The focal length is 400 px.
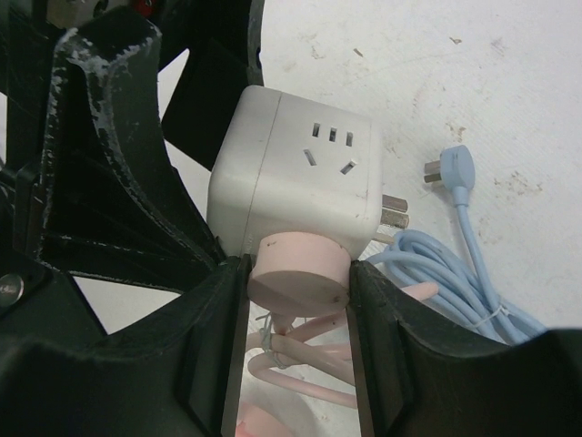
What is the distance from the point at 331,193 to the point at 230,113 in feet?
0.25

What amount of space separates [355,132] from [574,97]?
11.82 inches

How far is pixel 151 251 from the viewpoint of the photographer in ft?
0.47

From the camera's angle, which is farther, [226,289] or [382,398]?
[226,289]

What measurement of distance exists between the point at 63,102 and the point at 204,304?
5.5cm

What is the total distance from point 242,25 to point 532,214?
27.8 centimetres

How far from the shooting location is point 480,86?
0.35m

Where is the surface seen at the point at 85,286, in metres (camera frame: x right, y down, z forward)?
(-0.189, 0.063, 0.370)

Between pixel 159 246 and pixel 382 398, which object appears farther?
pixel 159 246

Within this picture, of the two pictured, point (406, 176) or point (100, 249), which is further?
point (406, 176)

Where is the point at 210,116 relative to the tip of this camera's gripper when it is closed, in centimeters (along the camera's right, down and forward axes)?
(-4.0, -6.5, 3.5)

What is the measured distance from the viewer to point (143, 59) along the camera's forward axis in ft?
0.29

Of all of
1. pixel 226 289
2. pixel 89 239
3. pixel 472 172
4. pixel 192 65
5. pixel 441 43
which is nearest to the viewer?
pixel 226 289

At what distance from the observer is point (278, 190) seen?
126 millimetres

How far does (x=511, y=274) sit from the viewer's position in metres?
0.30

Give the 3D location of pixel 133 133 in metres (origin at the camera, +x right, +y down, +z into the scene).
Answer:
(-0.038, -0.021, 0.096)

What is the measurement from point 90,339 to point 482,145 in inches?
15.14

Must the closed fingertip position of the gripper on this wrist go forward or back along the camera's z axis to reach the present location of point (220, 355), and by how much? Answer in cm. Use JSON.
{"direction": "back", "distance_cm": 4.3}

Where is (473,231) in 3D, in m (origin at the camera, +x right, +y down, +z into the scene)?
(0.150, 0.011, 0.319)

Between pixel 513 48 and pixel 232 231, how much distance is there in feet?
1.16

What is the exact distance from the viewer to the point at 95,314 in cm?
36.4

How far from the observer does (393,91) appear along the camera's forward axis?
36.5cm

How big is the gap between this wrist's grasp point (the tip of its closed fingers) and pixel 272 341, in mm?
39

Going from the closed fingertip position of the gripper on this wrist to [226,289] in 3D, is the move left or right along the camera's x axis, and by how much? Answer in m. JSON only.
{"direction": "left", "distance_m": 0.021}

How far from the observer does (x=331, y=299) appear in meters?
0.13

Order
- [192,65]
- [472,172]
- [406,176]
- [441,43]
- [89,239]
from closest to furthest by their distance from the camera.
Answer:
1. [89,239]
2. [192,65]
3. [472,172]
4. [406,176]
5. [441,43]

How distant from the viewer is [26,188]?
0.11 metres
